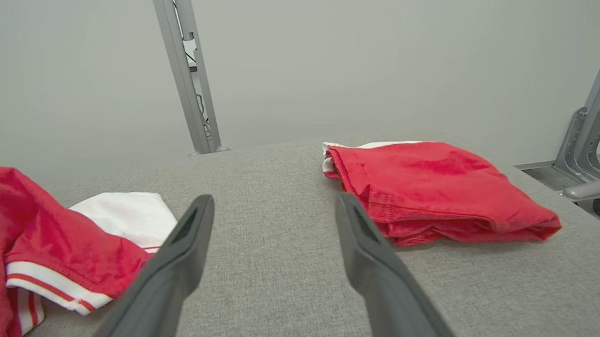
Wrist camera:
Question: How far from the camera would you say the spot at pixel x=132, y=328 is?
Answer: 5.6 cm

Question: What distance separates the spot at pixel x=554, y=132 from the camera?
Answer: 89.5 cm

Question: How far back from the lens is the spot at pixel x=464, y=82?
Answer: 77.1 cm

Question: Could you estimate how much farther the spot at pixel x=107, y=122 is from the camera than the spot at pixel x=443, y=154?
Answer: 32.1 cm

Question: Is the spot at pixel x=319, y=313 nearer than 30 cm to the camera or not?
Answer: Yep

